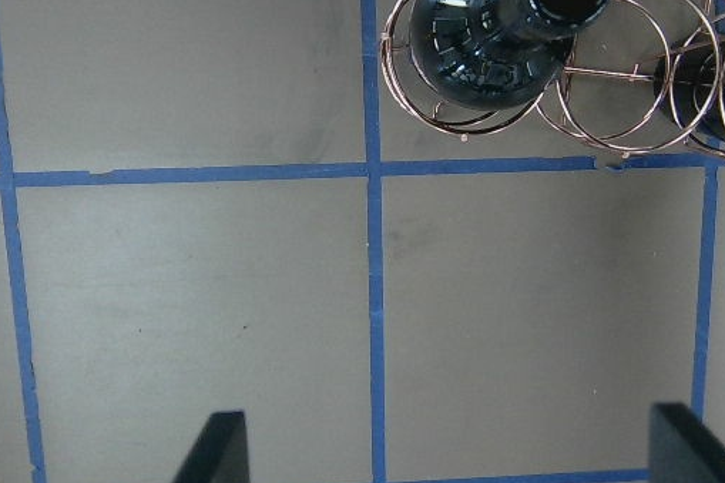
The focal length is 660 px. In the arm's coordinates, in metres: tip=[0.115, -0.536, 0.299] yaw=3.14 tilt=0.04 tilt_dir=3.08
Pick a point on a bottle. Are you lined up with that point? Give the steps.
Bottle: pixel (500, 10)
Where the gripper would land: (394, 221)
Offset right in the picture ≈ 0.030 m
Offset up in the picture ≈ 0.109 m
Picture right, in the arm's axes = (cos(yaw), sin(yaw)) = (cos(3.14), sin(3.14)) = (-1.000, 0.002)
Picture up, in the arm's axes = (-sin(yaw), cos(yaw)) = (-0.002, -1.000)
Move = offset right × picture right + offset up × picture up = 0.030 × (-1.000, 0.002) + 0.109 × (-0.002, -1.000) = (-0.030, -0.109) m
Target = tip + move = (0.115, -0.536) + (-0.030, -0.109) = (0.085, -0.645) m
Length of the move = √((-0.030)² + (-0.109)²) = 0.113 m
Lined up (within 0.02 m)? 0.113 ≥ 0.02, so no
